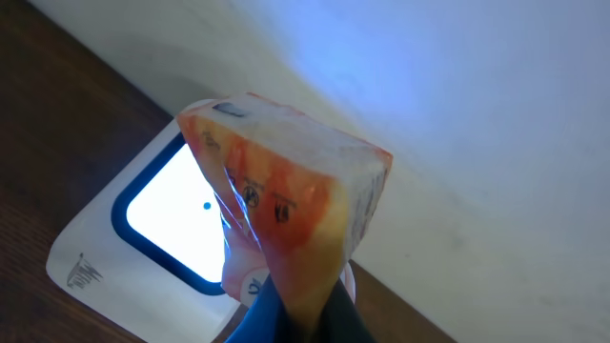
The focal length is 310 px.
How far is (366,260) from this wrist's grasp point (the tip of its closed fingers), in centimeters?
21.7

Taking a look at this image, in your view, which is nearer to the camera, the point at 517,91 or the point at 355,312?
the point at 355,312

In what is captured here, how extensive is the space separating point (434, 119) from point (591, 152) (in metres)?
0.083

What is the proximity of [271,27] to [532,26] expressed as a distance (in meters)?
0.133

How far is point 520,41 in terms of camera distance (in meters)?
0.146

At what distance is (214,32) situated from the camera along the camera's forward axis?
198 mm

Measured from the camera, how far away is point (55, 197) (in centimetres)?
19.2

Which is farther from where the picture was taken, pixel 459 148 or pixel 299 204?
pixel 459 148

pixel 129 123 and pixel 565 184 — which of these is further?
pixel 129 123

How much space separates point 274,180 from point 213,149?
0.073ft

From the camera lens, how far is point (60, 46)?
236 mm

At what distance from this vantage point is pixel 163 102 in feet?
0.836

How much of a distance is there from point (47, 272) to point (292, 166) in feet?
0.562

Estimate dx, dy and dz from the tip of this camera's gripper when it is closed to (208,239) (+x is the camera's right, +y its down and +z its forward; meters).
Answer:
(-0.050, 0.002, 0.070)

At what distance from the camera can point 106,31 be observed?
229 mm

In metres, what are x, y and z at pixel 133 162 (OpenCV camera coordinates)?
(-0.088, -0.004, 0.161)

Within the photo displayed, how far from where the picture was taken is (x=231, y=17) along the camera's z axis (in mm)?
188

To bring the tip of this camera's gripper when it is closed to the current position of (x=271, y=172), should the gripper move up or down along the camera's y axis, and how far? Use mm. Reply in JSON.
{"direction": "up", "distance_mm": 34}

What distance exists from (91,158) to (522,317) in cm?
37.5

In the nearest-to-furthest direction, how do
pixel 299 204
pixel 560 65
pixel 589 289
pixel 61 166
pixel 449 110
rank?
pixel 299 204
pixel 560 65
pixel 449 110
pixel 61 166
pixel 589 289

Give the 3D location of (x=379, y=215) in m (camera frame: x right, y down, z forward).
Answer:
(0.063, 0.037, 0.252)

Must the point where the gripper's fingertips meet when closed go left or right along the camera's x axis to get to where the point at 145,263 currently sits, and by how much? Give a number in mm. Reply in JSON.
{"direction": "left", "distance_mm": 75}

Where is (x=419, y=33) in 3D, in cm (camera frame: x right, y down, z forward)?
(6.1, -7.1, 15.9)

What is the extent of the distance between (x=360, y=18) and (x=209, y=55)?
4.16 inches

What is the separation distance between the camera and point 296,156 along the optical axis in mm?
70

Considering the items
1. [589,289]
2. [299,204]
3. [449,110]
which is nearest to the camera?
[299,204]

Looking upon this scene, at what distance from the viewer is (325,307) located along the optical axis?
0.072 meters
